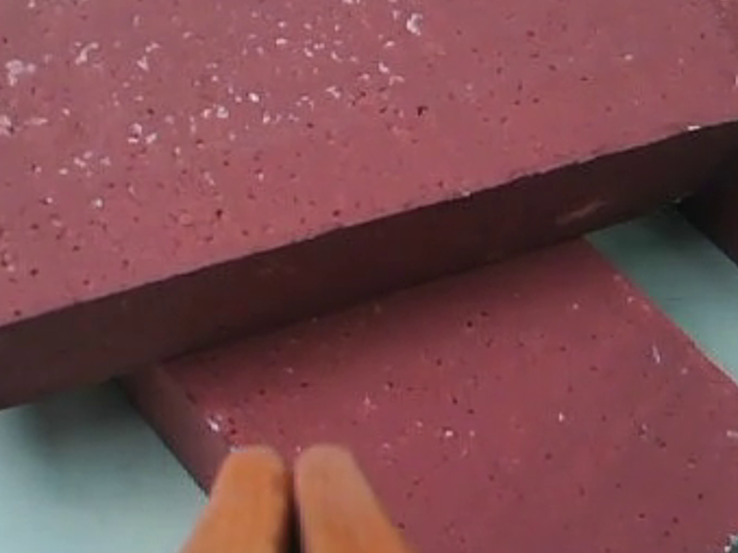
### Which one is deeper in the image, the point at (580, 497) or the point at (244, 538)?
the point at (580, 497)

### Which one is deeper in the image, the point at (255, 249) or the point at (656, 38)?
the point at (656, 38)

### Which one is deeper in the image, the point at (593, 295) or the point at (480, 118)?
the point at (593, 295)

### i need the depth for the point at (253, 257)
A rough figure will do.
23 cm

